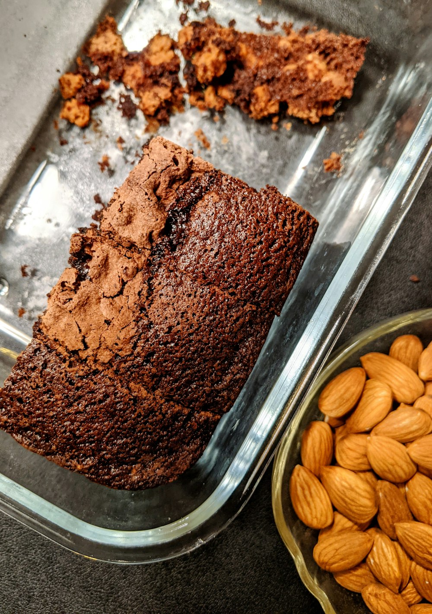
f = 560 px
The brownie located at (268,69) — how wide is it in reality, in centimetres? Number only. 3.0
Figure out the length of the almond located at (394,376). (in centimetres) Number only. 2.3
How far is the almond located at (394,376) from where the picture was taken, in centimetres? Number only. 18.7
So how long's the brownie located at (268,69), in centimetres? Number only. 6.2
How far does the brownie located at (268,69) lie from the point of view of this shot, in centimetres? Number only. 20.8
